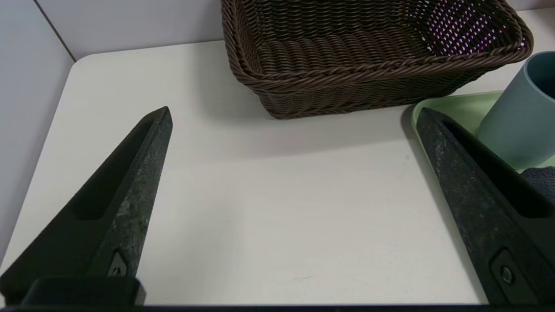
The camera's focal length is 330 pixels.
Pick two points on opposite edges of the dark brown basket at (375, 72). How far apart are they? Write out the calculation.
Actual size ≈ 29.6 cm
Edges: (226, 46), (518, 15)
Apparent size = √((518 − 226)² + (46 − 15)²) = 294 px
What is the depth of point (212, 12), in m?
0.449
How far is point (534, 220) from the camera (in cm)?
7.2
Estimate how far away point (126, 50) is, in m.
0.480
